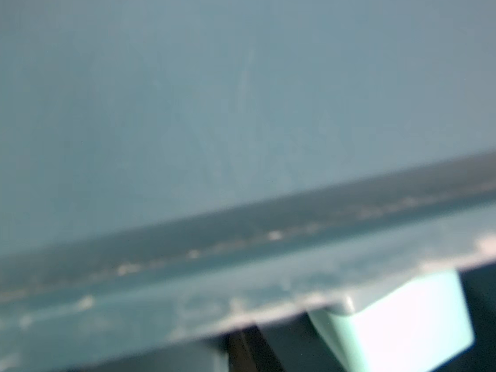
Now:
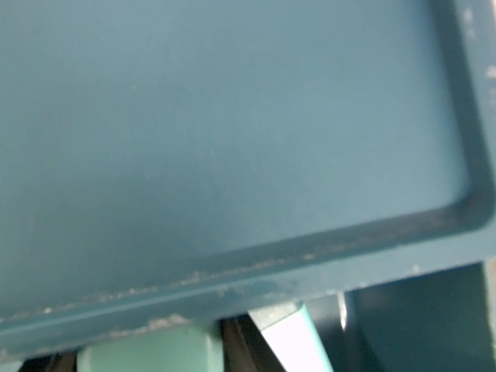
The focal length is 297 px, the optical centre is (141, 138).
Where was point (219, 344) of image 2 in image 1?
on the gripper
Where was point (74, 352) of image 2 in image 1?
on the gripper
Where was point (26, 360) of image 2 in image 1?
on the gripper
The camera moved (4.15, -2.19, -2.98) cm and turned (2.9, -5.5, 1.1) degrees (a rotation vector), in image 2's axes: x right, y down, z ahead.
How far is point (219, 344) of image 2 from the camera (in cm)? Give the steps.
Match in image 1: it moves with the camera, so can't triangulate
Depth by eye ≈ 7.2 cm
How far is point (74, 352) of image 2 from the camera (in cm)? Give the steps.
Match in image 1: it moves with the camera, so can't triangulate
Depth by eye ≈ 7.4 cm
